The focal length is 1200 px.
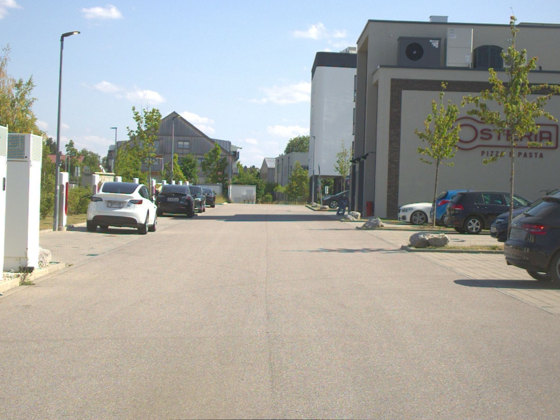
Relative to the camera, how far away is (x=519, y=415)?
8.24 meters

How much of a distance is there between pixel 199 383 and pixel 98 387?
2.56 feet

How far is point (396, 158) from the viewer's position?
54.4m

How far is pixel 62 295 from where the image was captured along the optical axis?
1658 centimetres

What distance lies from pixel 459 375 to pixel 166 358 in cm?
262

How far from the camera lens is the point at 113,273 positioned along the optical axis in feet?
68.1

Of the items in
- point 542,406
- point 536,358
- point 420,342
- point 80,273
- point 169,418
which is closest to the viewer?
point 169,418

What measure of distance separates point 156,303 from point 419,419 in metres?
7.75

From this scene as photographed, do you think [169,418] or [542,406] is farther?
[542,406]

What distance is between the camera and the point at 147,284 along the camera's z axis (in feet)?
60.3

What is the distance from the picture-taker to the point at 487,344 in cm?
1155

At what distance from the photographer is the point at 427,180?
5432 centimetres

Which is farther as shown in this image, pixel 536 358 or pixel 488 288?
pixel 488 288

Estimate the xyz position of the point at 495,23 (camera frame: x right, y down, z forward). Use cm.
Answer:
(1039, -890, 5784)

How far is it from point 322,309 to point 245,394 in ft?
18.9

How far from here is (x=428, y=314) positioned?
14004 mm

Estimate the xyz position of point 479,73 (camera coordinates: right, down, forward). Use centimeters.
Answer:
(902, -613, 5427)

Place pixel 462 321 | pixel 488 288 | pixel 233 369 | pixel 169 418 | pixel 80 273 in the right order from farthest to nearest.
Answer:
pixel 80 273 > pixel 488 288 > pixel 462 321 > pixel 233 369 > pixel 169 418

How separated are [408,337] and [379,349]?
865 millimetres

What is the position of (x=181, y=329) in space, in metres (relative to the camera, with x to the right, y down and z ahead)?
(-1.04, 1.26, 12.63)

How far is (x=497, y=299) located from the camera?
15.8m

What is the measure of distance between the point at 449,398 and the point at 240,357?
2388 millimetres
